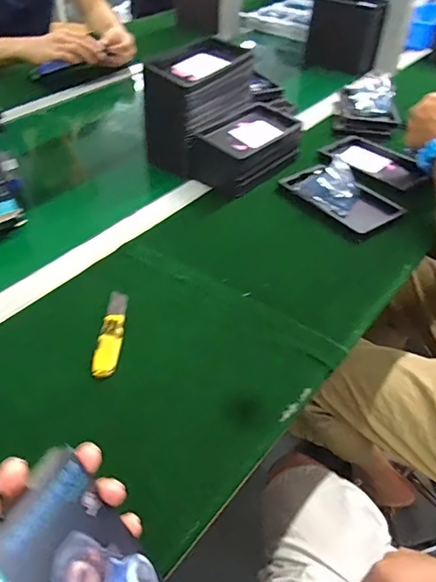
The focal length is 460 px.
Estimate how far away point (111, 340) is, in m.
0.481
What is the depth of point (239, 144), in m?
0.664
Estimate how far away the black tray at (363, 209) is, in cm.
64.6
